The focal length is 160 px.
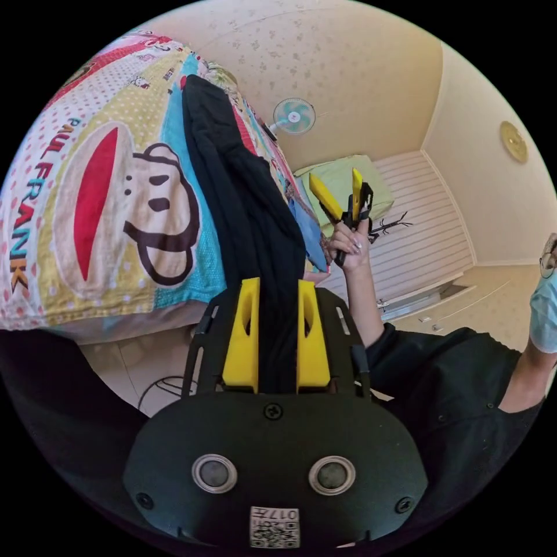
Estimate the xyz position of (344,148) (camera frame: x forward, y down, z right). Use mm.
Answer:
(1848, -2061, 949)

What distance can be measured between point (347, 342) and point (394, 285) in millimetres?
2931

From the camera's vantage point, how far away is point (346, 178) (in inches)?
80.67

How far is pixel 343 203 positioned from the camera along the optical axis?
207.2 centimetres

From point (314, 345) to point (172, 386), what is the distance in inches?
35.10

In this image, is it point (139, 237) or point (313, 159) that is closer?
point (139, 237)

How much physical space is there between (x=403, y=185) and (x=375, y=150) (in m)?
0.76

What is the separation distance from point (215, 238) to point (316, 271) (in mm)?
660

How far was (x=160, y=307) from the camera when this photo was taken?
0.16 m

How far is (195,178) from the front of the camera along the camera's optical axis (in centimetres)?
20.7

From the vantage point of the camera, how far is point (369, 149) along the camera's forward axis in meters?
1.84

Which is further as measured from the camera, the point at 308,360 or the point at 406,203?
the point at 406,203

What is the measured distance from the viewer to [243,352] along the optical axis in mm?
72

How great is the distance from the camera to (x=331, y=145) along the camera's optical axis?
5.833ft

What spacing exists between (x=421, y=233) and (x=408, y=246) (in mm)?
372

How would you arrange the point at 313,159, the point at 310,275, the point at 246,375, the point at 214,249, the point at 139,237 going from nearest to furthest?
the point at 246,375 < the point at 139,237 < the point at 214,249 < the point at 310,275 < the point at 313,159

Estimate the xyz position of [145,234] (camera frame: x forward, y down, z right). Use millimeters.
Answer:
(122, -50, -133)

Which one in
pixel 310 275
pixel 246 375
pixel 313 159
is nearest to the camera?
pixel 246 375

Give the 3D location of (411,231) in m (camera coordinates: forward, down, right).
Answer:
(2.143, -0.910, 2.170)

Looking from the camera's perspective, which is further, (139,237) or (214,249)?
(214,249)

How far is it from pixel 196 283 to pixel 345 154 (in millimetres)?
2932

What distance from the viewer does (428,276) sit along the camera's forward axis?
7.076ft

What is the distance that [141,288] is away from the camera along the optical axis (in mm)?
126
